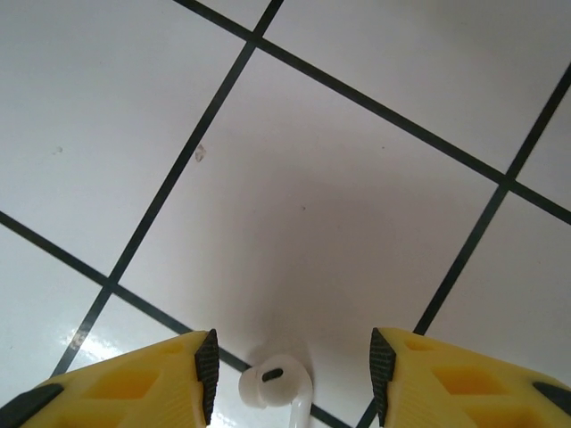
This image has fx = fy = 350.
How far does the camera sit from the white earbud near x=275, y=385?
I'd say 11.8 cm.

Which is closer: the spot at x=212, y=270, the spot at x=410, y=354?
The spot at x=410, y=354, it seems.

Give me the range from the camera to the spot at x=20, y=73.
The camera is 12.6 cm from the spot at x=20, y=73.

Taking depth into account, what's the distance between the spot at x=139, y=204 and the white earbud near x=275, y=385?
Somewhere around 7.8 cm.

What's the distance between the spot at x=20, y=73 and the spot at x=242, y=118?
It's about 8.3 cm.

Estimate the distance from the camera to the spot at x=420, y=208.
12.0 cm.

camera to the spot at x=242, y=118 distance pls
I'd say 12.3 cm.

